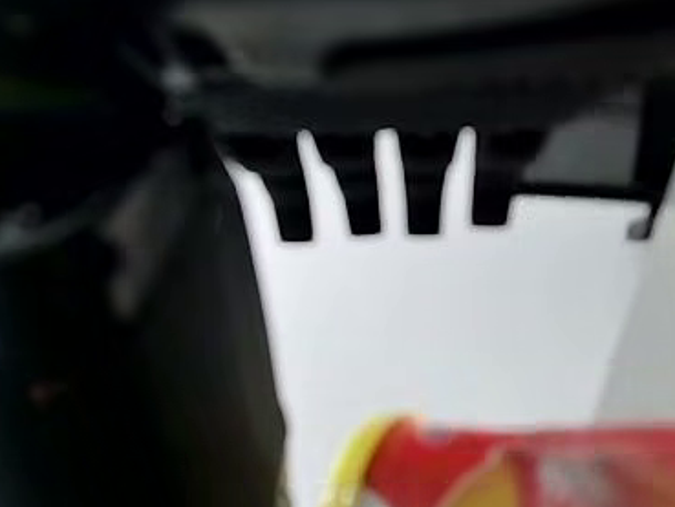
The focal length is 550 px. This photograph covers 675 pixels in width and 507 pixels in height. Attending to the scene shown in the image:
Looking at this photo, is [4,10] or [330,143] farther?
[330,143]

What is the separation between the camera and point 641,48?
0.192 feet

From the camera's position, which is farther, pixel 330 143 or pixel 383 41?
pixel 330 143

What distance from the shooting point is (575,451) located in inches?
4.45

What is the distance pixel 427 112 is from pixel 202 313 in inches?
1.63

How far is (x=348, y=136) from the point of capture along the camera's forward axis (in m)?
0.12

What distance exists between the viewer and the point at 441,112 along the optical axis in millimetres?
71

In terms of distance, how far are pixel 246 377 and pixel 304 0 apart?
2.23 inches

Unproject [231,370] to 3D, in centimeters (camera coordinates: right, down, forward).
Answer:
(-1.6, 1.7, 8.5)

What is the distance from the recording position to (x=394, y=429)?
0.14 m

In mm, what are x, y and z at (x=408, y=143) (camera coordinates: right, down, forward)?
(17, -27, 134)

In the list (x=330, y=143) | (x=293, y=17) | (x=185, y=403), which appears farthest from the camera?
(x=330, y=143)

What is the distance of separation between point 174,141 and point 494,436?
0.315 ft

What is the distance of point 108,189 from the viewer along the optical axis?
6.7 cm

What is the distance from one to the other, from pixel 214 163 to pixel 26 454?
4.1 cm

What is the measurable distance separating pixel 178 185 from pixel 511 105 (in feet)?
0.15

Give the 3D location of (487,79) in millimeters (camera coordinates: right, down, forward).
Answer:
(18, -21, 64)

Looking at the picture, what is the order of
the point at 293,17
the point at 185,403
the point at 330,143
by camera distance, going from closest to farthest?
1. the point at 293,17
2. the point at 185,403
3. the point at 330,143

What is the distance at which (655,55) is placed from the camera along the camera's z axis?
6.0 cm

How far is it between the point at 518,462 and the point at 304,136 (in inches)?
3.19

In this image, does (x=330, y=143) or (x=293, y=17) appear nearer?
(x=293, y=17)

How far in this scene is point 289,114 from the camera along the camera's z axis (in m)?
0.07

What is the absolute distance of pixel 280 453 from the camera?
0.323 ft
